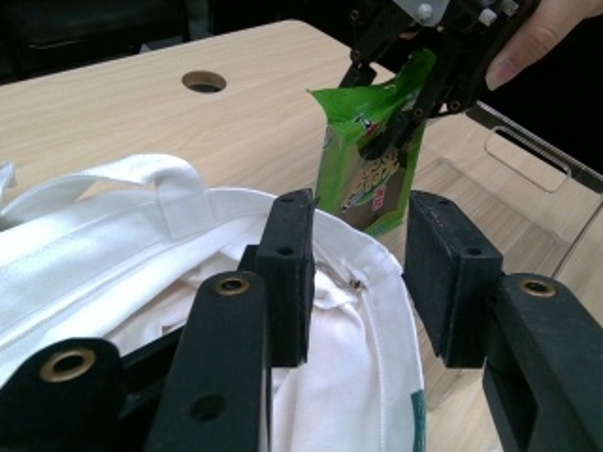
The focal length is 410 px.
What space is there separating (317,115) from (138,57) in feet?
0.717

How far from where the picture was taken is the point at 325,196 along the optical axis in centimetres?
25.2

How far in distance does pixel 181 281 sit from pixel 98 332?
6.7 centimetres

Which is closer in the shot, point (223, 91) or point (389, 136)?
point (389, 136)

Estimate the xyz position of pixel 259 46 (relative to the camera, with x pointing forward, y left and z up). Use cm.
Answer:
(55.9, 5.6, 24.5)

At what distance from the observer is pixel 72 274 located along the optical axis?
0.202 metres

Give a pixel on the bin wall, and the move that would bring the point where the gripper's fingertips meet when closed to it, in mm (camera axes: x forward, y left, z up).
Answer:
(536,189), offset (335, -250, 49)

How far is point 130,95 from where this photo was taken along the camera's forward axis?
0.433 meters

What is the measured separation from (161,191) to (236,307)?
6.03 inches

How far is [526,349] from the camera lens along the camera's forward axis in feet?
0.200

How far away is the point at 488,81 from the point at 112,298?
0.225m

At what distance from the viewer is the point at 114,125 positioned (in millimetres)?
396

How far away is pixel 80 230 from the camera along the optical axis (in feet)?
0.671

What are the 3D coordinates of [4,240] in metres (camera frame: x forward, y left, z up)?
(0.205, 0.142, -0.007)

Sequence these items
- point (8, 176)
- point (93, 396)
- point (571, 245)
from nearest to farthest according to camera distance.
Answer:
point (93, 396) < point (8, 176) < point (571, 245)

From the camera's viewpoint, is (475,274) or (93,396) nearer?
(93,396)

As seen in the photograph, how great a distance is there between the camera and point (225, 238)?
0.788 ft

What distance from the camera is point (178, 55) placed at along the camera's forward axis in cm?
50.3
